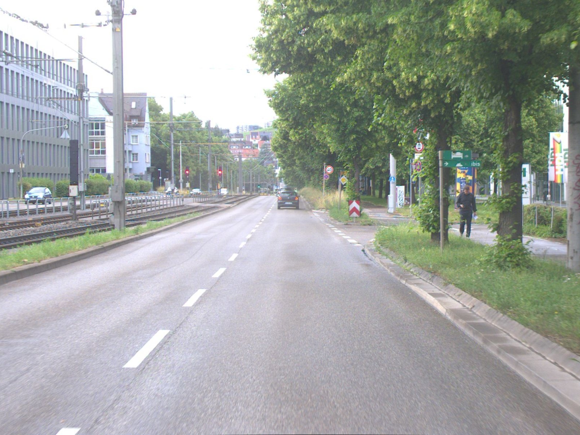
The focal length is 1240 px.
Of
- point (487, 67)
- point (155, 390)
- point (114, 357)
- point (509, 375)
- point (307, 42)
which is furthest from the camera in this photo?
point (307, 42)

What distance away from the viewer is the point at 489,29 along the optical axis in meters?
17.5

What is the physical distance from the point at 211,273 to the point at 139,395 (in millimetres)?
13787

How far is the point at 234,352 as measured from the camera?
1217cm

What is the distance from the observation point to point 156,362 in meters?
11.4

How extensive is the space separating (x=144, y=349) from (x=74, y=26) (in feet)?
99.4

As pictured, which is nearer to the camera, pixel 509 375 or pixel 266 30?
pixel 509 375

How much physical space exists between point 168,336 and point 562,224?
94.2ft

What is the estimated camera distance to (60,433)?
8.02m

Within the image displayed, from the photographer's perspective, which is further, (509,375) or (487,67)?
(487,67)

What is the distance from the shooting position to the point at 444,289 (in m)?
18.9

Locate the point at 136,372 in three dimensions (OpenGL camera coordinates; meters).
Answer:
(-1.34, -1.34, -10.86)

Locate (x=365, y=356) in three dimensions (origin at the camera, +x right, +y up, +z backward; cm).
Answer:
(72, -132, -1190)

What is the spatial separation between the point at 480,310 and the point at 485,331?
2089mm

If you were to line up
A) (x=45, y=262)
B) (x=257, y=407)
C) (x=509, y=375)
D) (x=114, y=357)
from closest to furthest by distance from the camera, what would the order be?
(x=257, y=407) → (x=509, y=375) → (x=114, y=357) → (x=45, y=262)

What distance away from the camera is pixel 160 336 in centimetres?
1339

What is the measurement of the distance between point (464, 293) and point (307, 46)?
1203 cm

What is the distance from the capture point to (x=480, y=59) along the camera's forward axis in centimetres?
1823

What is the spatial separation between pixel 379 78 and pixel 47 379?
1826 centimetres

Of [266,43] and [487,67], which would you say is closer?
[487,67]

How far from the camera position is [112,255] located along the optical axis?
29.5m

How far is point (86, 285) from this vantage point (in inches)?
786

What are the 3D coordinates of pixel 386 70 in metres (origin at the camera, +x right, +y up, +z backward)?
(2.13, 3.22, -27.37)
